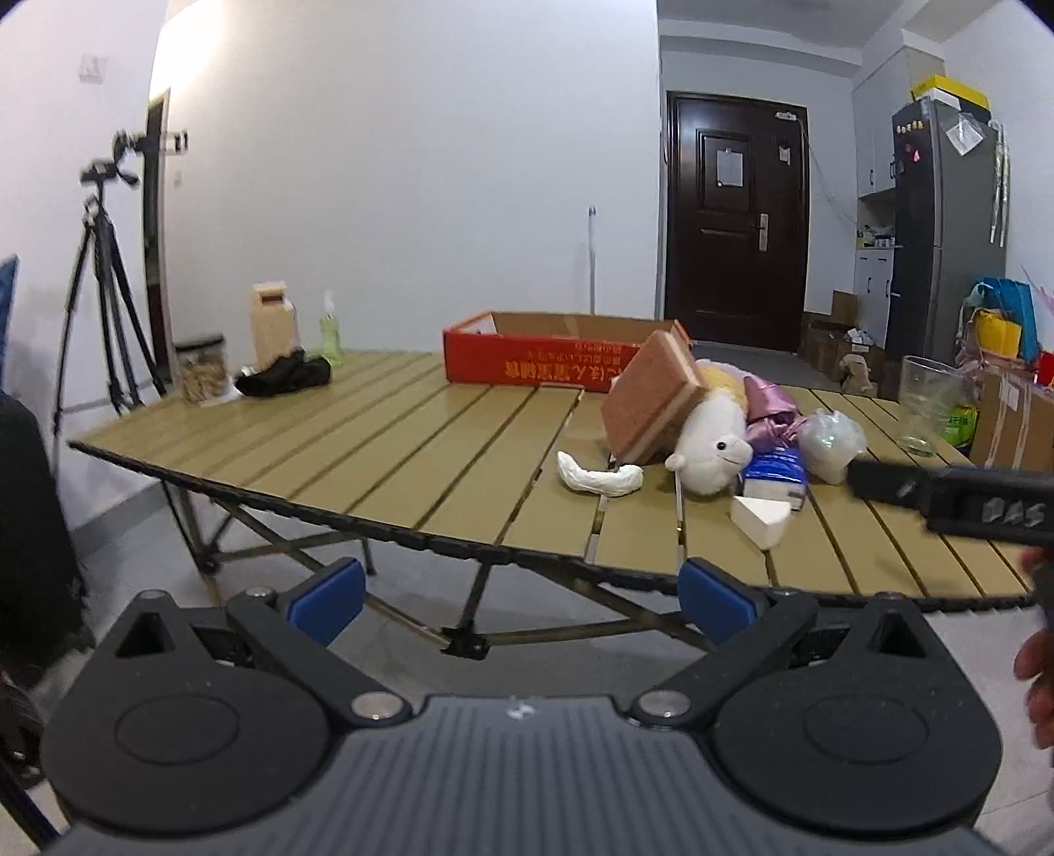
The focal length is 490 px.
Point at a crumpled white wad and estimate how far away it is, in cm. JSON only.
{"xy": [599, 476], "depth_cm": 37.1}
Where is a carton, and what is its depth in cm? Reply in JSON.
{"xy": [273, 324], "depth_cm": 76.0}
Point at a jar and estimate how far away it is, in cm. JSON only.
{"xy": [200, 373], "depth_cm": 60.8}
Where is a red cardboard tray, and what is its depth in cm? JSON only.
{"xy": [561, 352], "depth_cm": 62.9}
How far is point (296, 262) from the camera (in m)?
2.119
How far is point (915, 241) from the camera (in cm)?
182.8
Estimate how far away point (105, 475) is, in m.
1.070
